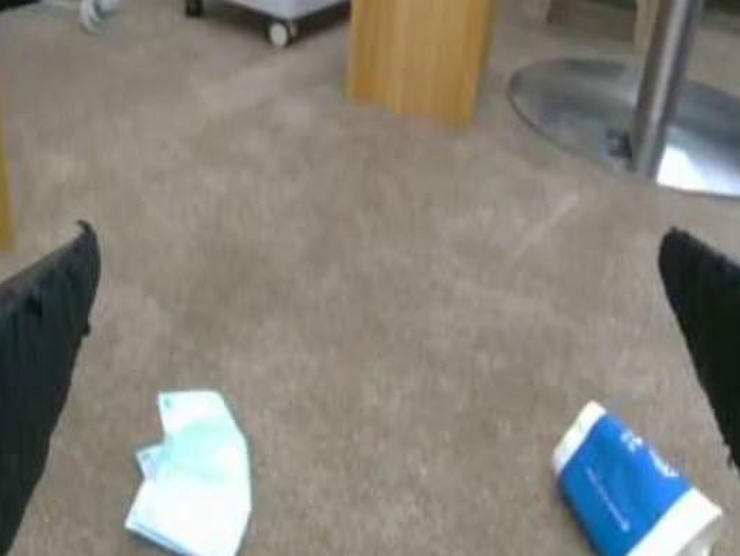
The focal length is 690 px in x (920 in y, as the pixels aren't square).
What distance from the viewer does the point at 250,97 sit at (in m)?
1.227

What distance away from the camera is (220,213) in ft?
2.973

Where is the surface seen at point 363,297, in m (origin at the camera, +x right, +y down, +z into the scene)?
(-0.009, 0.016, 0.804)

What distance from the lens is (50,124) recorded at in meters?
1.057

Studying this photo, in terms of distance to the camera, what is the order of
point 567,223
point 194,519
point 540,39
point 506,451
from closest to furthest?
point 194,519
point 506,451
point 567,223
point 540,39

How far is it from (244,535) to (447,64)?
795 mm

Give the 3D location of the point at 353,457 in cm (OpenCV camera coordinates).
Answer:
(-1.5, 12.0, 61.9)

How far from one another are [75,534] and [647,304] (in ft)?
2.210

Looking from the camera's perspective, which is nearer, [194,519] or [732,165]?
[194,519]

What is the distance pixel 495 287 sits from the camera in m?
0.853

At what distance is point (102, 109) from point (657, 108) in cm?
96.8

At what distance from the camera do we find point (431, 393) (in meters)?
0.693

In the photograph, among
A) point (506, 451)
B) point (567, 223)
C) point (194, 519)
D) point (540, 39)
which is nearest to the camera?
point (194, 519)

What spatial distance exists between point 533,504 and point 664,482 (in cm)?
10.7

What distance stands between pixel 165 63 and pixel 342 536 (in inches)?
37.85

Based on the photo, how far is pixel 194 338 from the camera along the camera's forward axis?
28.01 inches

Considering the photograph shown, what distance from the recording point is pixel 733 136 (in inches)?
51.87

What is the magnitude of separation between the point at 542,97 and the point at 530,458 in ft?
2.732

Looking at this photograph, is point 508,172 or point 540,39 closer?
point 508,172

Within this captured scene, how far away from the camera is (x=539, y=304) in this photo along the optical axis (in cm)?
83.7

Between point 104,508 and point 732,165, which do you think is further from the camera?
point 732,165

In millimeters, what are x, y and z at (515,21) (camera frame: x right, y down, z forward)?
(372, -496, 1789)

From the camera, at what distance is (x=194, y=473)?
1.821ft
